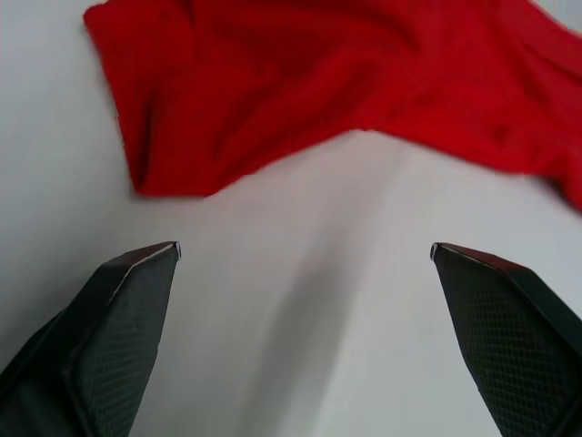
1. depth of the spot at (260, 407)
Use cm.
10.8
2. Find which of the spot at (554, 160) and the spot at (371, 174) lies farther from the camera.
spot at (554, 160)
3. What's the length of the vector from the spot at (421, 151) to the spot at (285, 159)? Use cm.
7.7
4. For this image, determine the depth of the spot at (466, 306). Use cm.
8.2
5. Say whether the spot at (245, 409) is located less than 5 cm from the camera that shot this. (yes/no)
no
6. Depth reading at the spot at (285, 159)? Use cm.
15.1
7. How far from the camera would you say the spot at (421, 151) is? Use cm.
18.4
